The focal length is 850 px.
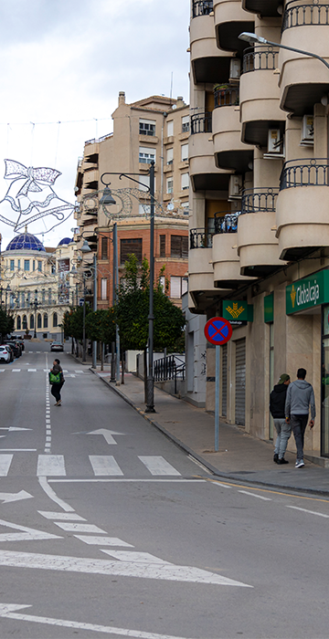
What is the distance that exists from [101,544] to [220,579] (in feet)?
6.19

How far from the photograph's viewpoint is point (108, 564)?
24.6 feet

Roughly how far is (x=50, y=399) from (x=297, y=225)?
22.3 m

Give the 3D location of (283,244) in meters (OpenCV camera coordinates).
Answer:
(2.27, -1.44, 16.17)

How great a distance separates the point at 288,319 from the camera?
1883 cm

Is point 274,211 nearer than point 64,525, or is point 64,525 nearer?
point 64,525

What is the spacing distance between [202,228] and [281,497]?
1494cm

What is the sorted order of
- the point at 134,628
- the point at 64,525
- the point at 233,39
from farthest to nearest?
the point at 233,39 > the point at 64,525 > the point at 134,628

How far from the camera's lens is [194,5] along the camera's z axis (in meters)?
26.8

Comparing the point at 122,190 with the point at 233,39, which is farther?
the point at 122,190

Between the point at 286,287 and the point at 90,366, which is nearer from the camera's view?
the point at 286,287

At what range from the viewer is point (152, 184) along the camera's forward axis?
1233 inches

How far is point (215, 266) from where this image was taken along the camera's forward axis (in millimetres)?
23328

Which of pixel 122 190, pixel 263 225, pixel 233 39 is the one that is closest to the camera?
pixel 263 225

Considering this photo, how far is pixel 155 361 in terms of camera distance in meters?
49.1

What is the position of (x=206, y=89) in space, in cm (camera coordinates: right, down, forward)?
(144, -780, 2869)

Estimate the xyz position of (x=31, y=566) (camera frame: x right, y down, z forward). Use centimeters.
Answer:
(-116, 215, 739)

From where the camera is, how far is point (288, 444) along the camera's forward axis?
63.1ft

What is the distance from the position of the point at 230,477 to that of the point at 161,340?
65.5ft

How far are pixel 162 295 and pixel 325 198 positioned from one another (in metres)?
20.8

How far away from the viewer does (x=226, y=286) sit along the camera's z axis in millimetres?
24031

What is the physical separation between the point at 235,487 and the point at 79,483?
2631mm

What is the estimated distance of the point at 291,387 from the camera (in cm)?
1590
